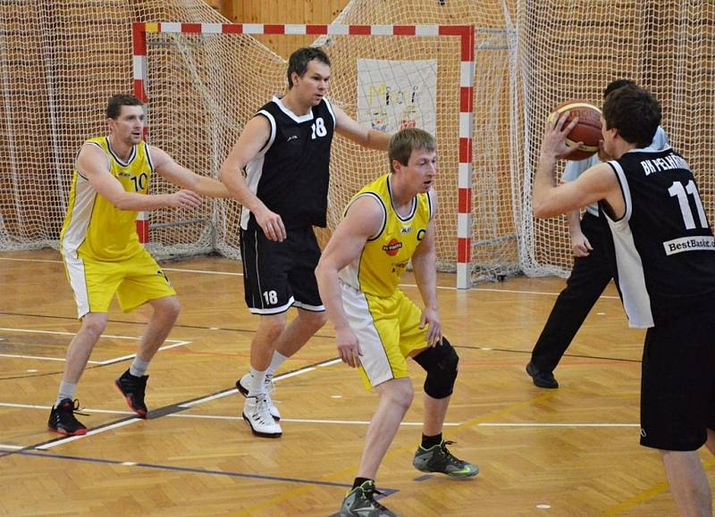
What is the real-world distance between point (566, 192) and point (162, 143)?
16.2 m

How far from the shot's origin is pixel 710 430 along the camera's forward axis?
7.61m

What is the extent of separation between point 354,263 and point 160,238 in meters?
15.0

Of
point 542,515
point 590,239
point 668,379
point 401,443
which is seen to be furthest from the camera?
point 590,239

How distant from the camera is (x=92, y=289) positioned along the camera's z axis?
10.7 m

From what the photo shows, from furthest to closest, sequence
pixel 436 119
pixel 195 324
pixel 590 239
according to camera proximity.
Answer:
1. pixel 436 119
2. pixel 195 324
3. pixel 590 239

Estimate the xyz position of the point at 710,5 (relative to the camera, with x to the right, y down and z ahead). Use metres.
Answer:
(3.30, -2.37, 18.73)

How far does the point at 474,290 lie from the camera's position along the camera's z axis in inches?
735

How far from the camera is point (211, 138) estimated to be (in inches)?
902

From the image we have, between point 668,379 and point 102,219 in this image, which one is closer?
point 668,379

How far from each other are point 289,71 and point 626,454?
8.59ft

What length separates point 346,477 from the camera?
9078 millimetres

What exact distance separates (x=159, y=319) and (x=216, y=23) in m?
10.1

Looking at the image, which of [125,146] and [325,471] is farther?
[125,146]

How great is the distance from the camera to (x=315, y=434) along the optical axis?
10414mm

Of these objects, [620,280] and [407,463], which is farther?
[407,463]

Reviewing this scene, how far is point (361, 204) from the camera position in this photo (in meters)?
8.19

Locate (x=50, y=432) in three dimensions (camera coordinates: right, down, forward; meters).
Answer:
(-1.60, 0.91, 10.46)

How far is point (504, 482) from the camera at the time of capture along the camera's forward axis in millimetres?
8957

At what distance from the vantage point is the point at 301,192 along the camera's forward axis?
10548mm

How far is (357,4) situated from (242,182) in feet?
37.2

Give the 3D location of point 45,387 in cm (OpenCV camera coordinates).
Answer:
(-192, 79, 1232)

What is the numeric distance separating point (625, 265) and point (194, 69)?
1601cm
